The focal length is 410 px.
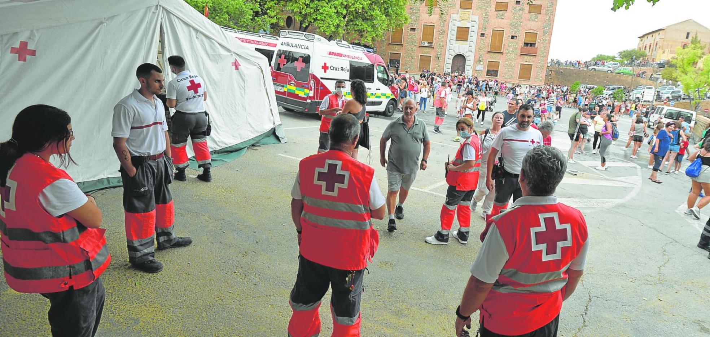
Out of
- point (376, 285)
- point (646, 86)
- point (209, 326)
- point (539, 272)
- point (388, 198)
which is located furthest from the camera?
point (646, 86)

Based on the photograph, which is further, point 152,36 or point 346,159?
point 152,36

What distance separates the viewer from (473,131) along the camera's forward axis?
5.45m

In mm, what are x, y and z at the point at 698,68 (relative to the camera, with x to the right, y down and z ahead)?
(34799, -10091, 41344)

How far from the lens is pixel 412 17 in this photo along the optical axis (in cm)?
4472

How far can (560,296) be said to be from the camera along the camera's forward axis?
221cm

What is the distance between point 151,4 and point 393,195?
4.41 m

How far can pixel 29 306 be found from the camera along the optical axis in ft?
10.4

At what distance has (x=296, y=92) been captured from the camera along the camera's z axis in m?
13.3

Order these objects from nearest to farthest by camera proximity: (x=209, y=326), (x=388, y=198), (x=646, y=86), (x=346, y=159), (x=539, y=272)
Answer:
(x=539, y=272)
(x=346, y=159)
(x=209, y=326)
(x=388, y=198)
(x=646, y=86)

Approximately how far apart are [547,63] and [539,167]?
4868 cm

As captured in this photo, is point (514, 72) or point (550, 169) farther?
point (514, 72)

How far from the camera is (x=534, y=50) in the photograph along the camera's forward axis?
43.8 meters

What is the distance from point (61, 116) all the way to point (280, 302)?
7.22 ft

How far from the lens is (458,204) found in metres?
5.09

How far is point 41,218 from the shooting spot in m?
2.03

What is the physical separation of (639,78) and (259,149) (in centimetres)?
6902

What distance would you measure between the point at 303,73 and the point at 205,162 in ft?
23.7

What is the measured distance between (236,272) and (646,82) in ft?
234

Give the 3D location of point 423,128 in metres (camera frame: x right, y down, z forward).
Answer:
(0.91, -0.53, 5.45)

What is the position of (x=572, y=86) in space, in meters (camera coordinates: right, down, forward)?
(22.97, -8.70, 43.12)

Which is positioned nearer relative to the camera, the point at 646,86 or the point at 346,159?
the point at 346,159

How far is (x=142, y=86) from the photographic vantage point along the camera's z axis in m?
3.69
